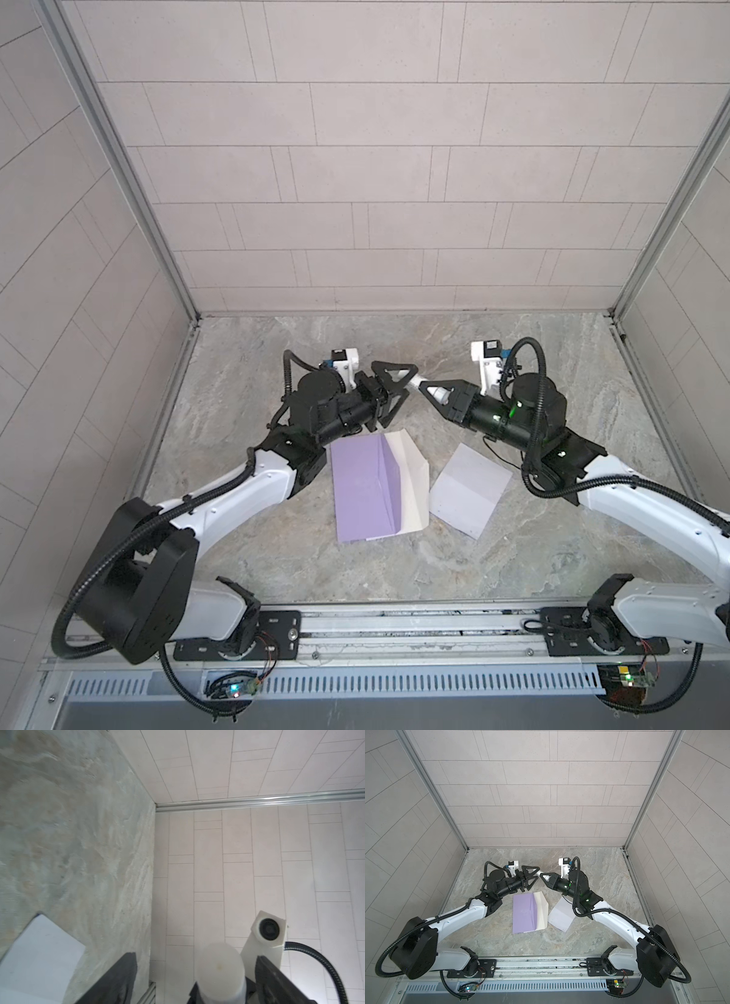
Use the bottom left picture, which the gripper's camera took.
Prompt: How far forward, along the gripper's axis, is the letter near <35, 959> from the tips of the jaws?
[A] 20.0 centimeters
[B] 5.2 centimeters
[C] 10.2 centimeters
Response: [C]

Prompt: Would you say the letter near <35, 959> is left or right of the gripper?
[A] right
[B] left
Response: [B]

